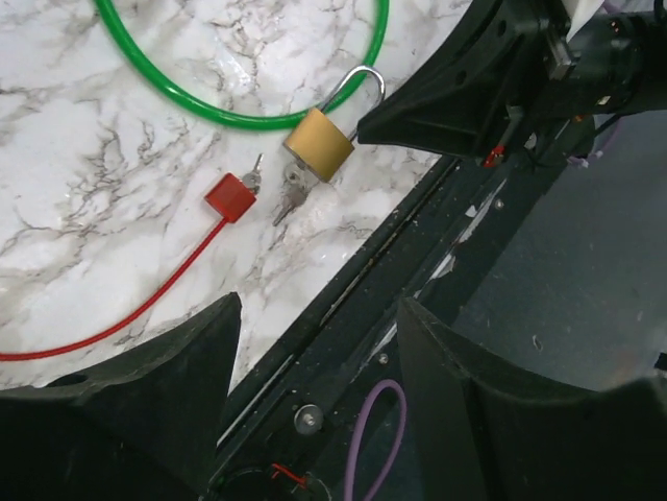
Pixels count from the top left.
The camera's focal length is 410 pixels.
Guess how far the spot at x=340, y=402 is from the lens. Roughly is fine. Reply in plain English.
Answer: From where the picture was taken, the spot at x=340, y=402 is about 42 centimeters away.
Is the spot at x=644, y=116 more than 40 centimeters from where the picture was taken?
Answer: yep
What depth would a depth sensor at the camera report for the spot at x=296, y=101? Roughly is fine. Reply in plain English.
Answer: Along the camera's viewing axis, the spot at x=296, y=101 is 39 centimeters out.
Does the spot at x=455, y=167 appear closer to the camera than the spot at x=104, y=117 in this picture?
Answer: nope
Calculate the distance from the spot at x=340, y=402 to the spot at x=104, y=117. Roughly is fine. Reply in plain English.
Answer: The estimated distance from the spot at x=104, y=117 to the spot at x=340, y=402 is 34 centimeters.
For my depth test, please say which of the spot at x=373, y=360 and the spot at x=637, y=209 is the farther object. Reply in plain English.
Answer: For the spot at x=373, y=360 versus the spot at x=637, y=209, the deeper object is the spot at x=637, y=209.
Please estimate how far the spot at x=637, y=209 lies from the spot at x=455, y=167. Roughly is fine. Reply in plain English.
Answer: The actual distance between the spot at x=637, y=209 and the spot at x=455, y=167 is close to 37 centimeters.
